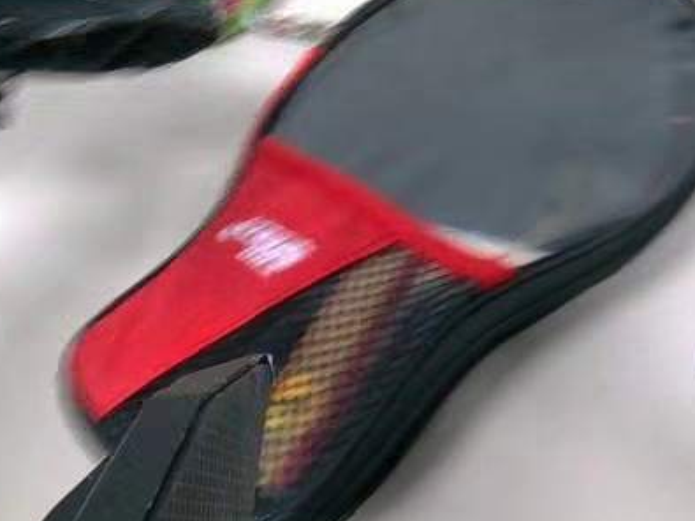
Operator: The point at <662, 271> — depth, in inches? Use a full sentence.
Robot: Measured from the camera, the point at <662, 271> is 8.3 inches away.
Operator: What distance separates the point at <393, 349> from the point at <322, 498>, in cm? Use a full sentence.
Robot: The direct distance between the point at <393, 349> and the point at <322, 498> works out to 5.0 centimetres.
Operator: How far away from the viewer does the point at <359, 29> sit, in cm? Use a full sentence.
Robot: From where the picture was taken, the point at <359, 29> is about 29.7 centimetres away.
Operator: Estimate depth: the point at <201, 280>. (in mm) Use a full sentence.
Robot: In this image, the depth of the point at <201, 280> is roughly 245 millimetres.
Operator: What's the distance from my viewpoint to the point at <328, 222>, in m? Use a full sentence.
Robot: The camera sees the point at <328, 222> at a depth of 0.246 metres.
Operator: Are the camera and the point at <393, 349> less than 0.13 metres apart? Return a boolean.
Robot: False
